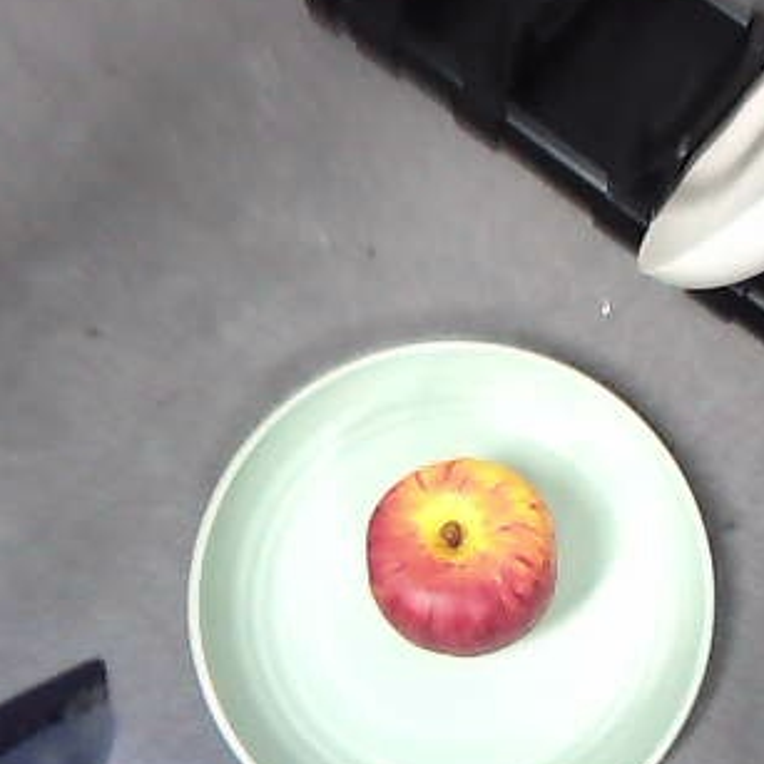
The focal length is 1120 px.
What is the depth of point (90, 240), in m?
0.48
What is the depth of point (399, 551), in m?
0.39
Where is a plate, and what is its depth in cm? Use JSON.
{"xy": [421, 755], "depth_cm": 42.9}
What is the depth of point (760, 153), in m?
0.40
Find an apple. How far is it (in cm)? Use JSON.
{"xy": [459, 531], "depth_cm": 38.6}
